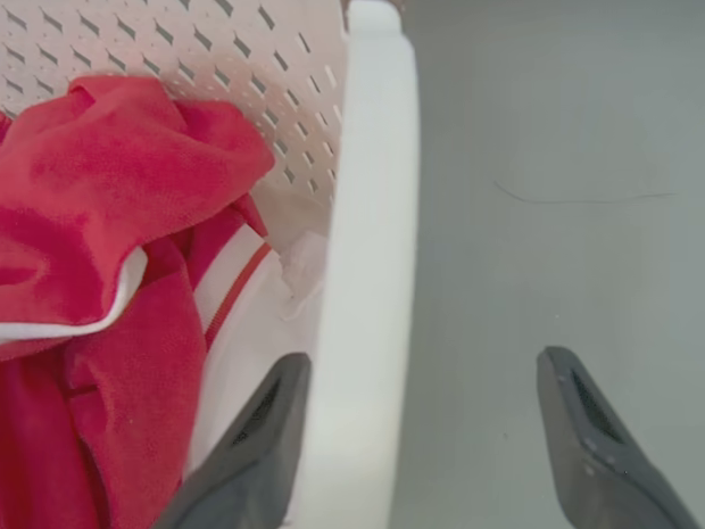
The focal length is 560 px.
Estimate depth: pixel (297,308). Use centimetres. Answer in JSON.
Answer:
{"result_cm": 17.7}
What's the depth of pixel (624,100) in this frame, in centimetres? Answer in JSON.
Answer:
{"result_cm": 21.6}
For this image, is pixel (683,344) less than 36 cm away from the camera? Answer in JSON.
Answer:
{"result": true}
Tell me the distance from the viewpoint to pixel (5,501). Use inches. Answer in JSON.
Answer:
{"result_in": 5.5}
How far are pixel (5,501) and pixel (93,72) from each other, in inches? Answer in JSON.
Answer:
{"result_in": 4.9}
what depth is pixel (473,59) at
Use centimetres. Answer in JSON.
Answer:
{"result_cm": 23.0}
